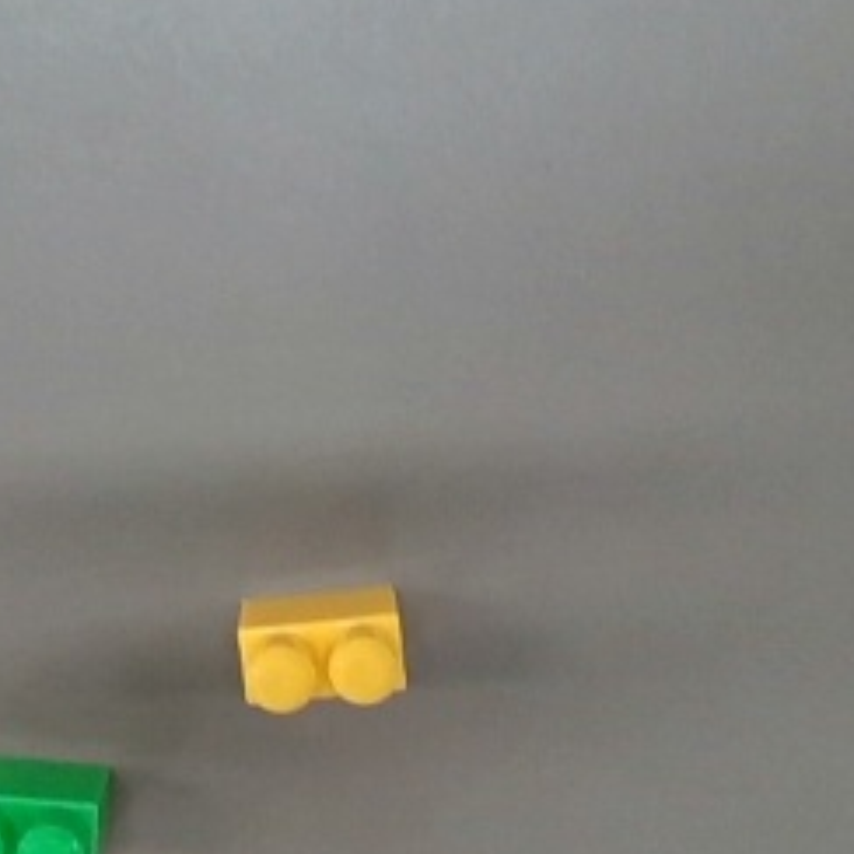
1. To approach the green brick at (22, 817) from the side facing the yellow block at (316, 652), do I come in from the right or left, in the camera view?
right
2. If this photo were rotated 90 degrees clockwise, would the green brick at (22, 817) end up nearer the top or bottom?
top
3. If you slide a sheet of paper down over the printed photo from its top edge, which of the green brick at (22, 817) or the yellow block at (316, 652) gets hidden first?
the yellow block
